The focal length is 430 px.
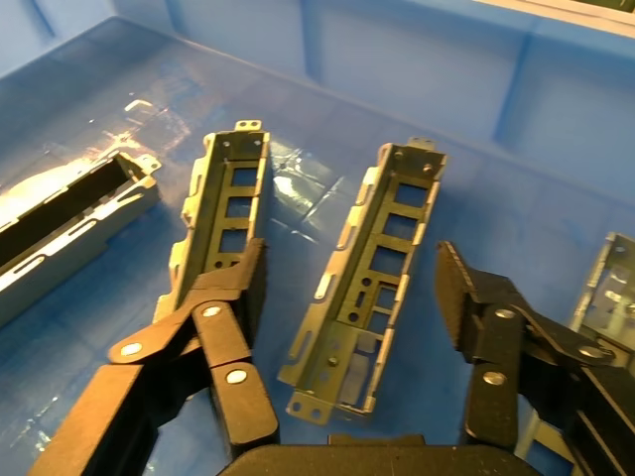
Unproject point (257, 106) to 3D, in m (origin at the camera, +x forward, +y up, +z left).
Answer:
(0.281, 0.085, 0.038)

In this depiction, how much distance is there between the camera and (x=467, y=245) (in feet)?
0.685

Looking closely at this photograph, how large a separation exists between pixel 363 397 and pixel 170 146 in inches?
7.35

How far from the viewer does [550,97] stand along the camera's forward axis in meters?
0.202

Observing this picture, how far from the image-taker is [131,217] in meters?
0.225

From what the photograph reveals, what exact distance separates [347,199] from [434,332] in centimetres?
8.4

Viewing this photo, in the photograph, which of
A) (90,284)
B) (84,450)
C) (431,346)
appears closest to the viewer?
(84,450)

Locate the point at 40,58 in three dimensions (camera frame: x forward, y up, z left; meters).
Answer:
(0.327, 0.134, 0.206)

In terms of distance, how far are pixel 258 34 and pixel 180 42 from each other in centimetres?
7.9

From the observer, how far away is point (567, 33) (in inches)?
7.08

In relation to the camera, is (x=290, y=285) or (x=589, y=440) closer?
(x=589, y=440)

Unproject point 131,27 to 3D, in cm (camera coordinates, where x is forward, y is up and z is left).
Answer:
(34.4, 16.6, 14.6)

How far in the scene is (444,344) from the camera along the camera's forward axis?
18.3 centimetres

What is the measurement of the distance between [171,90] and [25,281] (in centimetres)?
15.9

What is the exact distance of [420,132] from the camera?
0.835 feet

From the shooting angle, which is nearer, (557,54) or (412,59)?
(557,54)

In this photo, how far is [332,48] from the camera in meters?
0.259

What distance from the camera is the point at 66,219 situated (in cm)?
23.0

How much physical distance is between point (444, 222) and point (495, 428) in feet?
0.493

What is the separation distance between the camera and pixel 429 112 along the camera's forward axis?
24.8cm

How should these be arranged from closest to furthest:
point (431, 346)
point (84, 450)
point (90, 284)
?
point (84, 450)
point (431, 346)
point (90, 284)

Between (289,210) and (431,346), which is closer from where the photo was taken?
(431,346)

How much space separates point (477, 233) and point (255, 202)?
0.361 feet
